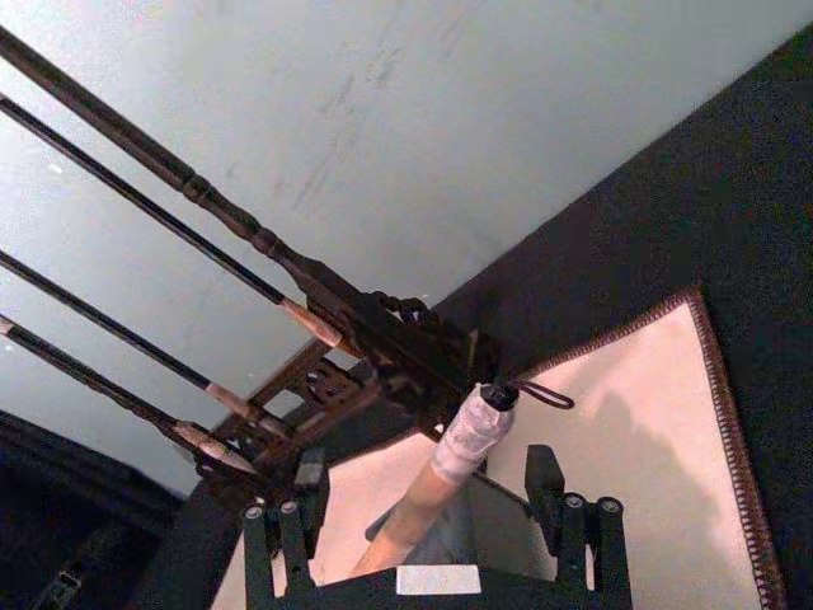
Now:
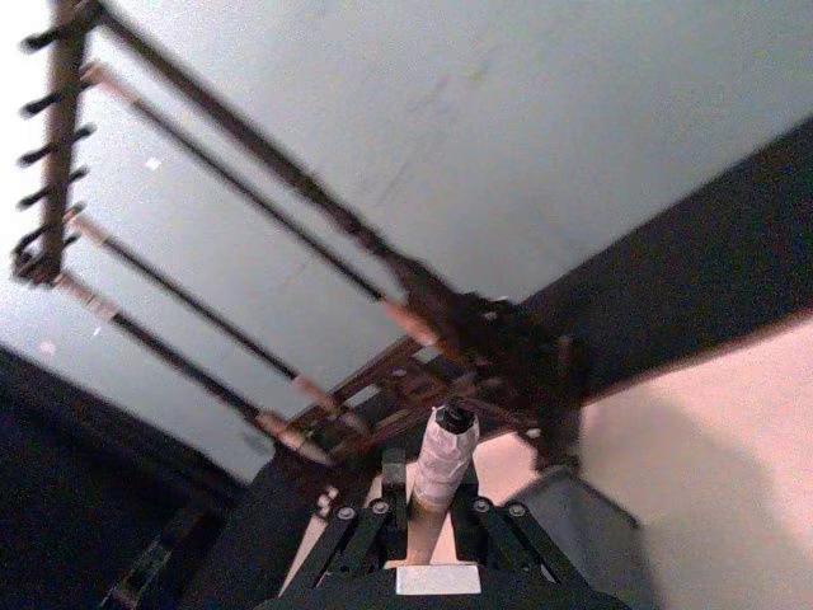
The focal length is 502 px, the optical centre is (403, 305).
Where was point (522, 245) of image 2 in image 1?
[440, 243]
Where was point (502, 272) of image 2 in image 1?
[423, 270]
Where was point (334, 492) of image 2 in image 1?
[261, 499]
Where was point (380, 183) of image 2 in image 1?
[295, 183]
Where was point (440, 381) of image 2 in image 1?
[352, 382]
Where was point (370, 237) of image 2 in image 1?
[266, 239]
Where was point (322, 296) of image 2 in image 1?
[245, 300]
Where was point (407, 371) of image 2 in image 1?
[318, 374]
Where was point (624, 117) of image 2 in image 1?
[527, 115]
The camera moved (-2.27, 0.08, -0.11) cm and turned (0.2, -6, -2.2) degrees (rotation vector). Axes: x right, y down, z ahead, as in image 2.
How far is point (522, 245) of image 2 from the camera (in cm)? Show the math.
Match in image 1: (440, 243)
Lens distortion: small
Without the rotation = (440, 243) rotated by (-0.2, 6, 2.2) degrees = (496, 246)
Parallax in x = 496 - 522 = -26 px
Pixels from centre = 496 - 403 = 93 px
Depth = (focal length · move right - pixels from centre · move ahead) / parallax = (502 · (-2.27) - 93 · (-0.11)) / (-26) = (-1139.54 - (-10.23)) / (-26) = -1129.31 / (-26) = 43.4 cm
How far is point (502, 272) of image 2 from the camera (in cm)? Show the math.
Match in image 1: (423, 270)
Lens distortion: small
Without the rotation = (423, 270) rotated by (-0.2, 6, 2.2) degrees = (477, 273)
Parallax in x = 477 - 502 = -25 px
Pixels from centre = 477 - 403 = 74 px
Depth = (focal length · move right - pixels from centre · move ahead) / parallax = (502 · (-2.27) - 74 · (-0.11)) / (-25) = (-1139.54 - (-8.14)) / (-25) = -1131.4 / (-25) = 45.3 cm
